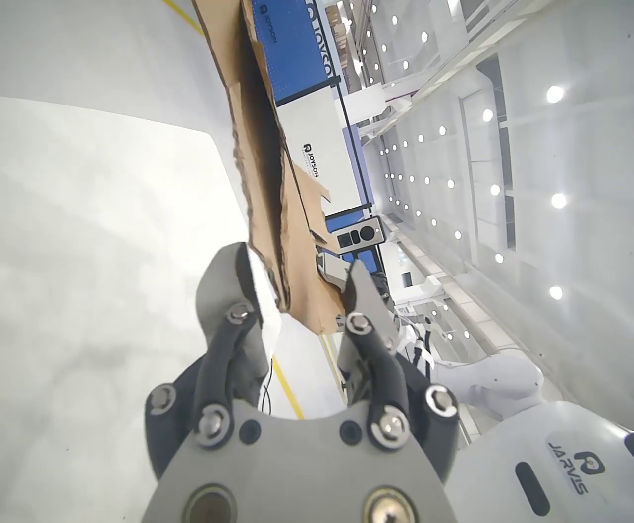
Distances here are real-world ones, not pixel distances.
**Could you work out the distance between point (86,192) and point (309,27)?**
Estimated: 3.30 m.

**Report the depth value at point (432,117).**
It's about 5.60 m away.

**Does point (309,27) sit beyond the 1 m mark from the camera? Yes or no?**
Yes.

